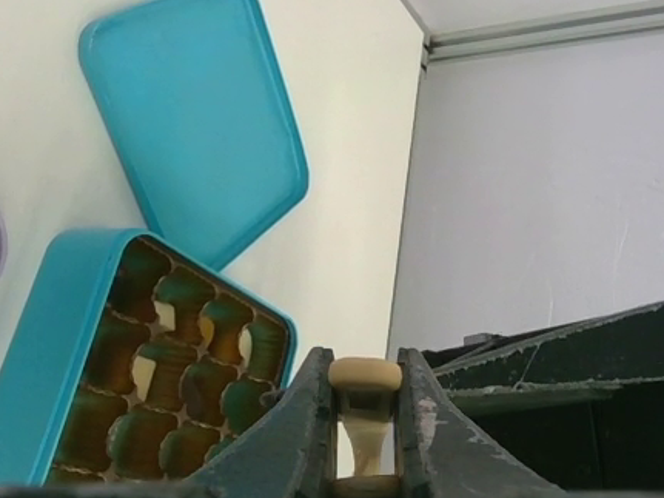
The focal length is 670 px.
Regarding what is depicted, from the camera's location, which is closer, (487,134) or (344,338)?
(344,338)

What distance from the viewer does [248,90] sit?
547mm

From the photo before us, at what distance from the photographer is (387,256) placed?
0.762 m

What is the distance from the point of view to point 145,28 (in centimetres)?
45.6

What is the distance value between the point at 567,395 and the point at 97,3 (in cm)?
38.3

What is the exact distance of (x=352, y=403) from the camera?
130 mm

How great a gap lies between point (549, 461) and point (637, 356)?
43mm

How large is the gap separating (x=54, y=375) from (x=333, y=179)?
372mm

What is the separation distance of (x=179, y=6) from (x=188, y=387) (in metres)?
0.264

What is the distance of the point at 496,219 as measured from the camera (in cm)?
82.5

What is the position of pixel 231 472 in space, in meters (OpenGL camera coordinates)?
(-0.012, -0.027, -0.081)

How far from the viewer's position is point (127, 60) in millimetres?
442

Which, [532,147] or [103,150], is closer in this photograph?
[103,150]

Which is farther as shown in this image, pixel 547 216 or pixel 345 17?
pixel 547 216

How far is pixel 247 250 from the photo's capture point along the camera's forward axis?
1.795 ft

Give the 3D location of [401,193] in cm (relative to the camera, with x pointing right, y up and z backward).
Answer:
(8.4, 6.6, -79.6)

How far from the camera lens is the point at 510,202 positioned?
82.3cm

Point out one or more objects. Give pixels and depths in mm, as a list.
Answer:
- teal lid [191, 108]: 493 mm
